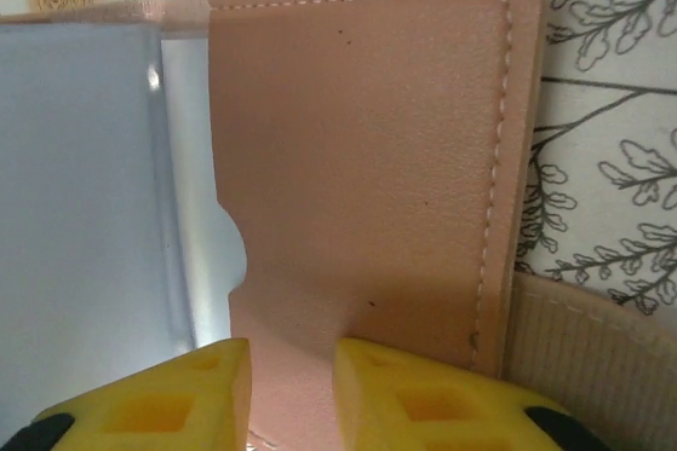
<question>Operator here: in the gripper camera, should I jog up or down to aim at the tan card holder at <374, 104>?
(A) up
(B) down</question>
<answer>A</answer>
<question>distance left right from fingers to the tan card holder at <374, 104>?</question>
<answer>right 0.012 meters</answer>
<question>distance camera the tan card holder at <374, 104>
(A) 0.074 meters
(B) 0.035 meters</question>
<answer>A</answer>
